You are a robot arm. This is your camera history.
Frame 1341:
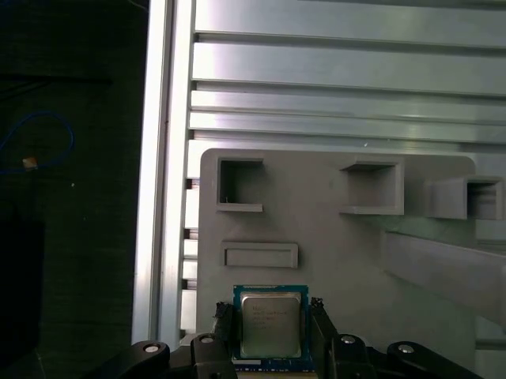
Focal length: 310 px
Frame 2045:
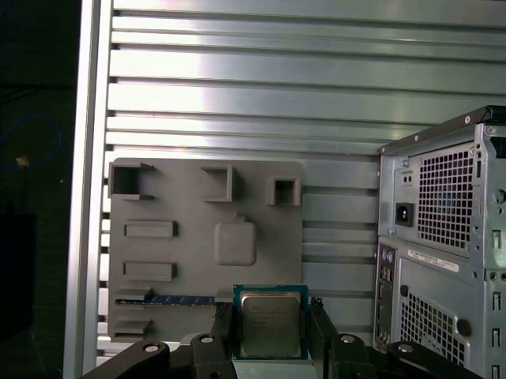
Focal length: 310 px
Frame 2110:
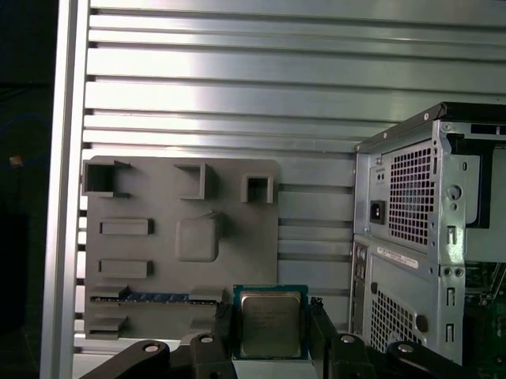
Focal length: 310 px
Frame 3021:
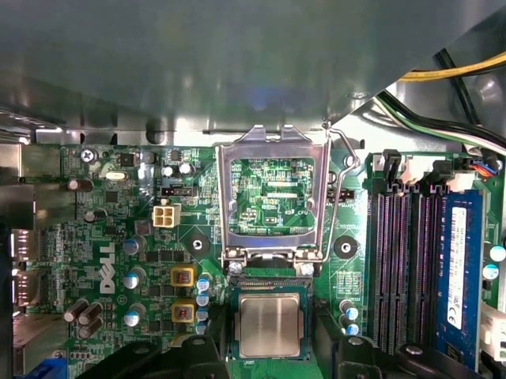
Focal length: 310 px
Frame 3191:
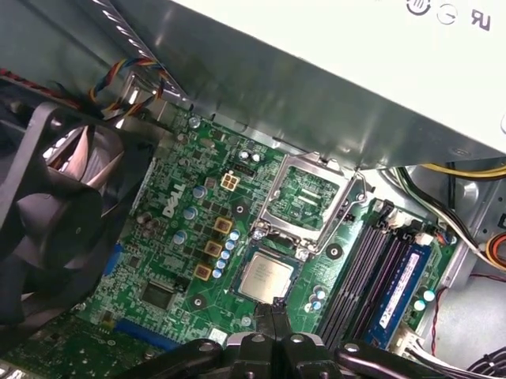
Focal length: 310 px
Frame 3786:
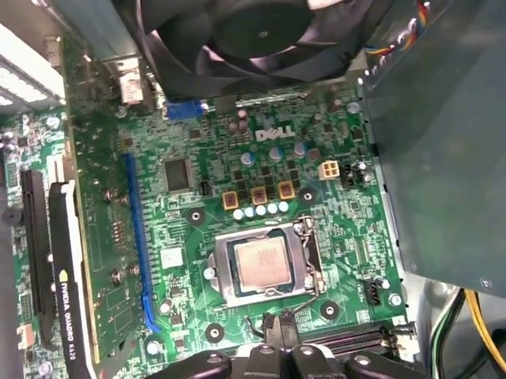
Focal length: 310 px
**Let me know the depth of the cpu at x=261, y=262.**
Roughly 0.197m from the viewpoint.

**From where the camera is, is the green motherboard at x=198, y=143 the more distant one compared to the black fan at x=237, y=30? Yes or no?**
yes

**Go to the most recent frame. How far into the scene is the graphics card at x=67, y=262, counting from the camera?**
Estimated at 0.130m.

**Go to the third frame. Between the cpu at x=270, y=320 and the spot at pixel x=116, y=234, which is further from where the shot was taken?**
Probably the spot at pixel x=116, y=234.

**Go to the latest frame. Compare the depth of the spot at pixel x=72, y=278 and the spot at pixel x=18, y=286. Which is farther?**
I think the spot at pixel x=18, y=286.

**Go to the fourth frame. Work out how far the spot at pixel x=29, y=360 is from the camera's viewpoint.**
It's 0.134m away.

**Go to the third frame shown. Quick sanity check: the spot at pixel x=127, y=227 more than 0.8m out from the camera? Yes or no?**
no

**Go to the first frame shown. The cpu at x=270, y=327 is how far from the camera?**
Roughly 0.148m.

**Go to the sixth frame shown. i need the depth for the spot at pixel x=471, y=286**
0.152m.

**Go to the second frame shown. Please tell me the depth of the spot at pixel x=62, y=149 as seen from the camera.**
About 1.207m from the camera.

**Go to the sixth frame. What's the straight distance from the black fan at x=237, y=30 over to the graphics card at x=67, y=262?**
Approximately 0.116m.

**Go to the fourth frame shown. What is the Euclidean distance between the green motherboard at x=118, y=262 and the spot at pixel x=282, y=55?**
Somewhere around 0.137m.

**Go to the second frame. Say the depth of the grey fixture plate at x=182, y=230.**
Maybe 0.355m.

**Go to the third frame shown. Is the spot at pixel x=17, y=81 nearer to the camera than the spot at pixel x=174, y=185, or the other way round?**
Should be the spot at pixel x=174, y=185.

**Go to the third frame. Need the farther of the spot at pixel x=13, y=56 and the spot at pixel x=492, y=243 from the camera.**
The spot at pixel x=13, y=56 sits farther back.

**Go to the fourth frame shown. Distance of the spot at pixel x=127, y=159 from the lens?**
Depth: 0.157m.

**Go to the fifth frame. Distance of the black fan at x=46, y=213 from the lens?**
Looks like 0.113m.

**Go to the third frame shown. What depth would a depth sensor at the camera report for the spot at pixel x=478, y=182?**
Estimated at 0.194m.

